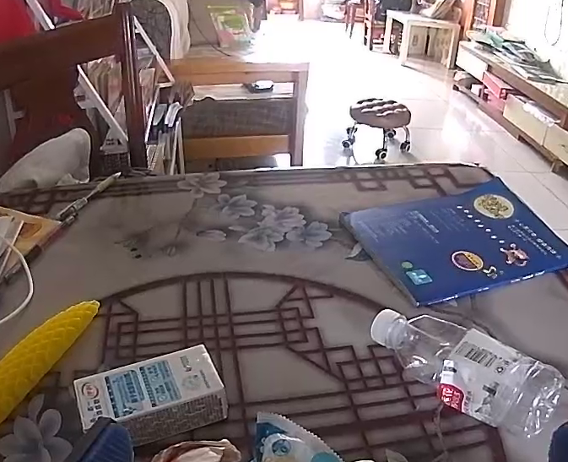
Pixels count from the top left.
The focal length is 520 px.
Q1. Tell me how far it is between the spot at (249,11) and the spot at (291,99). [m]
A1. 1.45

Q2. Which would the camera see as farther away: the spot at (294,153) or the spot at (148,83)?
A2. spot at (294,153)

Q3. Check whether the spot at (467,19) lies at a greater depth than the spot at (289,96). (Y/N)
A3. Y

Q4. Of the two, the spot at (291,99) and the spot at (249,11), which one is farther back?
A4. spot at (249,11)

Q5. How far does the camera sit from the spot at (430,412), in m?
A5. 0.39

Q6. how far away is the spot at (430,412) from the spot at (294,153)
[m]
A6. 1.88

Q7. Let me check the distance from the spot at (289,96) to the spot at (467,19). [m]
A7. 2.86

